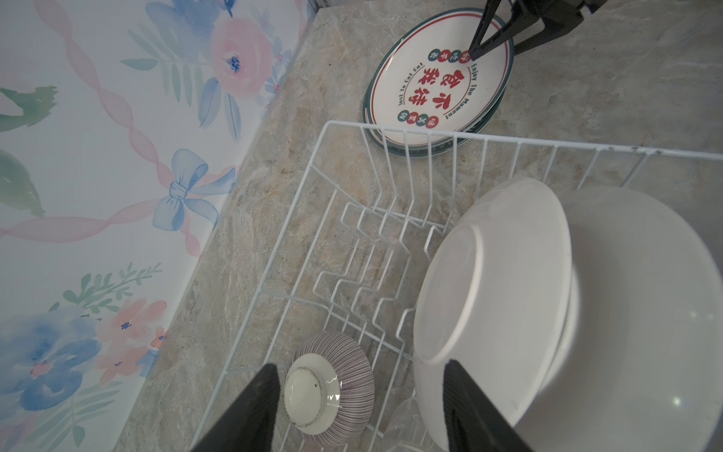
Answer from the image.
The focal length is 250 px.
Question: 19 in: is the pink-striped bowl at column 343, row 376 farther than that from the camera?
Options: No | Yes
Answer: No

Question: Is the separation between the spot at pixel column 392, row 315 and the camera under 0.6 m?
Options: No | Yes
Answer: Yes

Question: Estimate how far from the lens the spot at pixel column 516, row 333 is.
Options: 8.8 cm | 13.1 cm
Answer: 13.1 cm

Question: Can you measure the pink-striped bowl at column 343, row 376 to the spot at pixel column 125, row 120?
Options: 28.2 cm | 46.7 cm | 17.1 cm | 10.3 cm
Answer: 46.7 cm

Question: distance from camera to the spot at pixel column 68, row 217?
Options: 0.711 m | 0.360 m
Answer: 0.360 m

